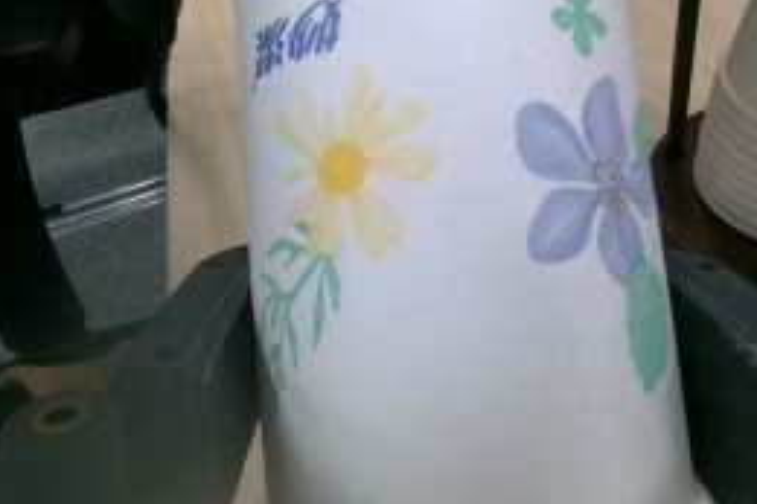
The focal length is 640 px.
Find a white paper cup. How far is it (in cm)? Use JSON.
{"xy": [481, 476], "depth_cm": 5.5}
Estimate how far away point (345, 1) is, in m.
0.06
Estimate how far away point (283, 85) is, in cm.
6.5
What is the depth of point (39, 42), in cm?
32.4
